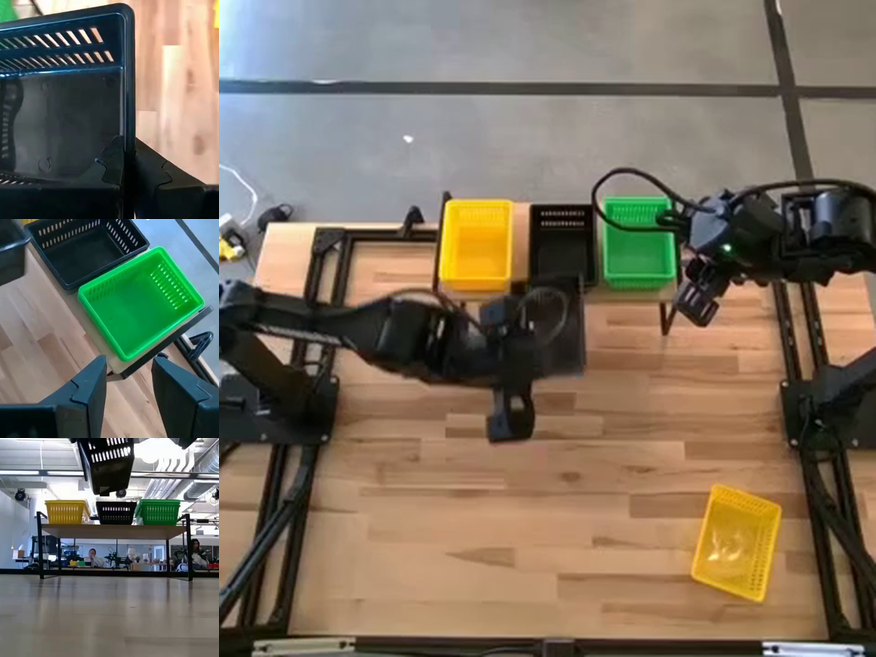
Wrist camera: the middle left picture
Q: What is the separation between the fingertips and the green basket @ (142, 304)? Roughly is fine.
A: About 9 inches
